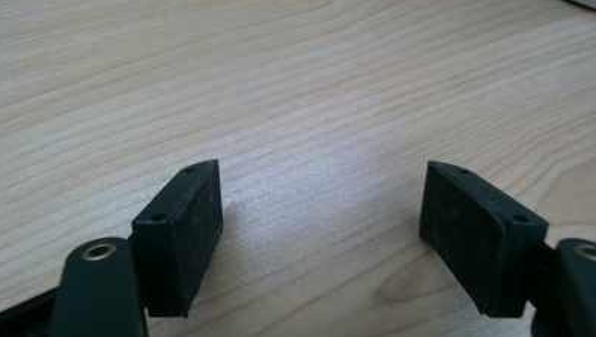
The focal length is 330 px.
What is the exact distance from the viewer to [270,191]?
0.376ft

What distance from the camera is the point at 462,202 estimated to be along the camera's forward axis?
3.00 inches

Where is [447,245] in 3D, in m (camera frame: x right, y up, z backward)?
(0.038, -0.019, -0.083)

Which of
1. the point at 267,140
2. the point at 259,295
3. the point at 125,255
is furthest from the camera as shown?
the point at 267,140

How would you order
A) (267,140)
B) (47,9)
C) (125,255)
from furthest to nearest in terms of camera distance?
(47,9), (267,140), (125,255)

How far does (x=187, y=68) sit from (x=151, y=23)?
3.8cm

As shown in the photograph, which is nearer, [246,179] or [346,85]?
[246,179]

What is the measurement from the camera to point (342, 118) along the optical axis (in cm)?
13.1

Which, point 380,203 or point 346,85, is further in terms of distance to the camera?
point 346,85

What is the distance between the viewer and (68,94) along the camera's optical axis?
13.3 cm

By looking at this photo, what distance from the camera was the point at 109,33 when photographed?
0.497ft

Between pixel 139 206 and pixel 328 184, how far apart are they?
6.6 centimetres

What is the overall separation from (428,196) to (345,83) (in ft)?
0.221

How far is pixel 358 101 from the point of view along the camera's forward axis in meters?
0.135

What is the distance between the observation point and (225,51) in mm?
147

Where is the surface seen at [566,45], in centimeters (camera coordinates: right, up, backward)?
(12.5, 5.7, -15.4)

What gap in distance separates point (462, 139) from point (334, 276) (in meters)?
0.074

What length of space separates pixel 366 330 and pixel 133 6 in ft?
0.584

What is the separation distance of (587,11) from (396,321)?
183 mm

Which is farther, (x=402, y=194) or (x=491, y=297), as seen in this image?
(x=402, y=194)

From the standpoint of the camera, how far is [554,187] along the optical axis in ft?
0.390

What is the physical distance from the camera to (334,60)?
14.6cm

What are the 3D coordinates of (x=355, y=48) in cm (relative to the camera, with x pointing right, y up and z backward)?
(2.7, 5.5, -15.0)
